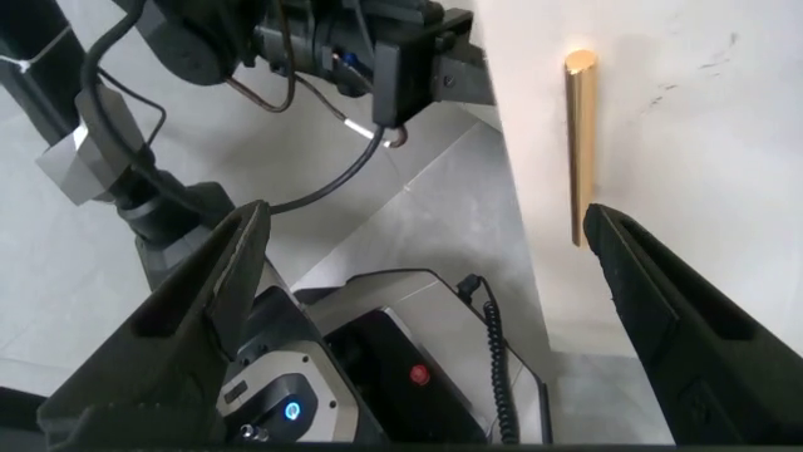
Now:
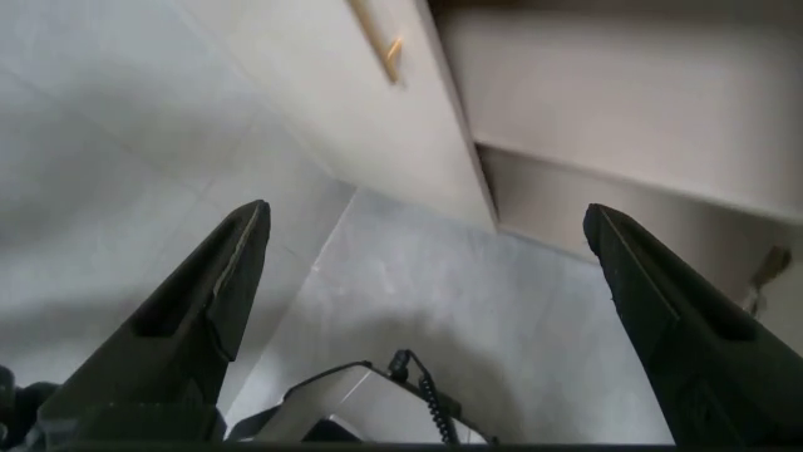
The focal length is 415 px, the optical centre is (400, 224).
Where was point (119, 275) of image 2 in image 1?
[246, 119]
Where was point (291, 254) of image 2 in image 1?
[392, 165]
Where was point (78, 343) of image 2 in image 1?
[197, 166]
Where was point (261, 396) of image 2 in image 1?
[322, 285]
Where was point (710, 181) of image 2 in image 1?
out of view
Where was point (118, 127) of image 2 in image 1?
out of view
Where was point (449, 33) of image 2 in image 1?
out of view
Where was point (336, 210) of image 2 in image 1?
[447, 139]
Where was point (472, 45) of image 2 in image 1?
out of view
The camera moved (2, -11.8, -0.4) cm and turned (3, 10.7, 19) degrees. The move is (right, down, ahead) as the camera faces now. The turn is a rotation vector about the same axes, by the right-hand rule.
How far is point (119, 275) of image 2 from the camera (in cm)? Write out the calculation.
In image 1: (246, 119)
Lens distortion: small
Corrected for the turn = (246, 119) rotated by (-3, -10.7, -19) degrees = (128, 206)
Shift in y = 206 − 275 = -69 px
Pixels from centre = 206 − 224 = -18 px
Depth = (focal length × move down − pixels from centre × move ahead) / shift = (415 × (-11.8) − (-18) × (-0.4)) / (-69) = (-4897 − 7.2) / (-69) = -4904.2 / (-69) = 71.1 cm
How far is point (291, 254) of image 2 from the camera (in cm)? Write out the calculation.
In image 1: (392, 165)
Lens distortion: small
Corrected for the turn = (392, 165) rotated by (-3, -10.7, -19) degrees = (299, 204)
Shift in y = 204 − 254 = -50 px
Pixels from centre = 204 − 224 = -20 px
Depth = (focal length × move down − pixels from centre × move ahead) / shift = (415 × (-11.8) − (-20) × (-0.4)) / (-50) = (-4897 − 8) / (-50) = -4905 / (-50) = 98.1 cm
